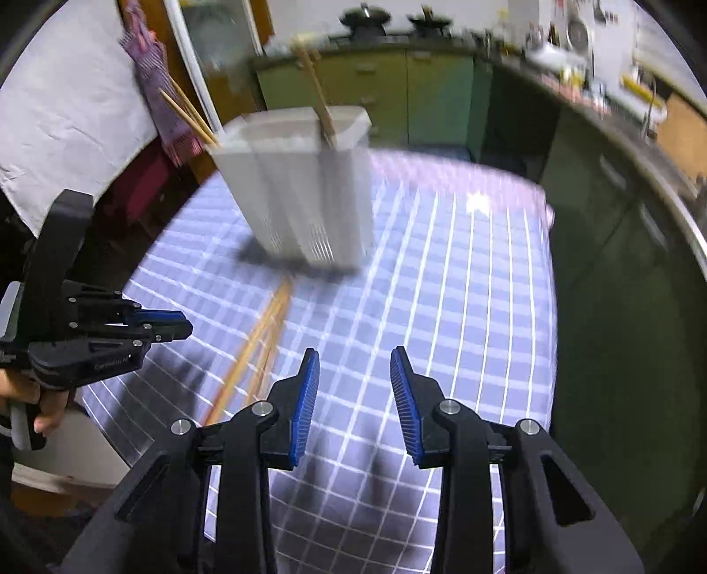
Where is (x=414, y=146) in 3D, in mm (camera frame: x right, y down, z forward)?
(424, -977, 1619)

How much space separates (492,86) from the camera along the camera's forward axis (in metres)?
0.91

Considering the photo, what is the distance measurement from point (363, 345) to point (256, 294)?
5.38 inches

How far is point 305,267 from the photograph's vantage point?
1.022ft

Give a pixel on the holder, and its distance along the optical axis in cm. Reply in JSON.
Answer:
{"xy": [294, 184], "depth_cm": 20.8}

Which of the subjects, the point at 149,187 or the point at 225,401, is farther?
the point at 149,187

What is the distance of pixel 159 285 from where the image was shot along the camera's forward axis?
0.33 m

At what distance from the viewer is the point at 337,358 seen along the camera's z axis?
250 mm

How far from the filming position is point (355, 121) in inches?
7.31

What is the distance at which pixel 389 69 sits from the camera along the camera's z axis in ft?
3.76

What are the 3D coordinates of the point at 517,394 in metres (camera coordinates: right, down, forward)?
(0.154, 0.095, 0.206)

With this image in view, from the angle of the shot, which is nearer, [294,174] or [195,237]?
[294,174]

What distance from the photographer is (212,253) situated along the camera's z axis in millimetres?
348

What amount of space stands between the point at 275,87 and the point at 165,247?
57.60 inches

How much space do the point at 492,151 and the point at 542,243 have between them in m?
1.21

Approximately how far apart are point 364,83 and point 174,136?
3.514ft

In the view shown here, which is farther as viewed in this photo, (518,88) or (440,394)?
(518,88)

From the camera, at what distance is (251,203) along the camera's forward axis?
0.25 metres
